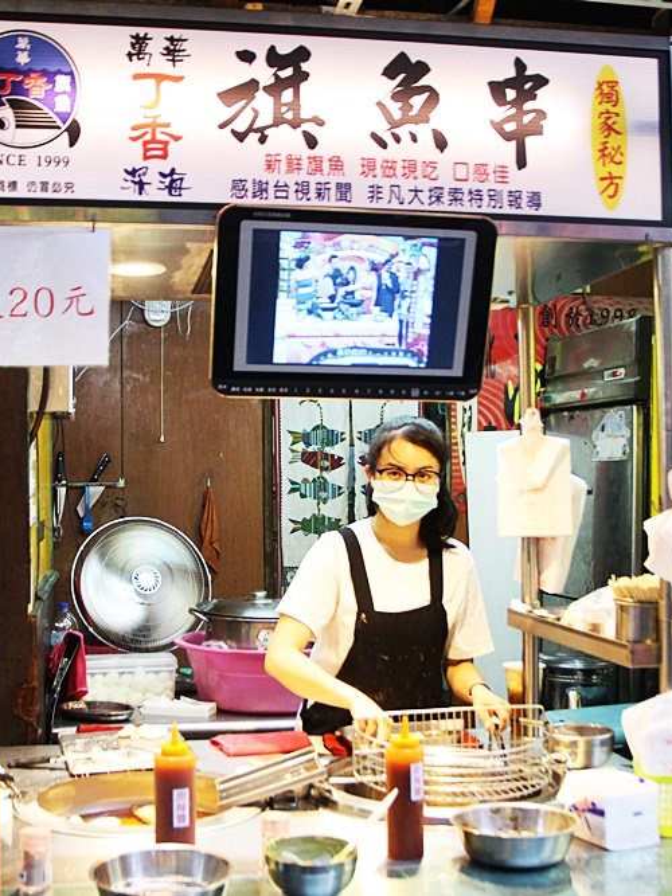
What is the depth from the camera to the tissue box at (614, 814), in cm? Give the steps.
Edges: (556, 800), (658, 800)
True size parallel to the image plane ~ 20.6 cm
Size in the image = 658 - 556 = 102 px
Focal length ~ 1070 px
Depth = focal length * true size / size in the image = 1070 * 20.6 / 102 = 216.1 cm
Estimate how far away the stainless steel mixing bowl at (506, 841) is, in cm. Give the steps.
Edges: (453, 820), (574, 820)
True size parallel to the image plane ~ 23.0 cm
Size in the image = 574 - 453 = 121 px
Depth = focal length * true size / size in the image = 1070 * 23.0 / 121 = 203.4 cm
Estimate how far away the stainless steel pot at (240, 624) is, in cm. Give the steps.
Edges: (191, 612), (276, 612)
True size parallel to the image plane ~ 31.0 cm
Size in the image = 276 - 191 = 85 px
Depth = focal length * true size / size in the image = 1070 * 31.0 / 85 = 390.2 cm
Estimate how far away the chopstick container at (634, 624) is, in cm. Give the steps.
Edges: (615, 621), (658, 621)
True size parallel to the image plane ~ 9.6 cm
Size in the image = 658 - 615 = 43 px
Depth = focal length * true size / size in the image = 1070 * 9.6 / 43 = 238.9 cm
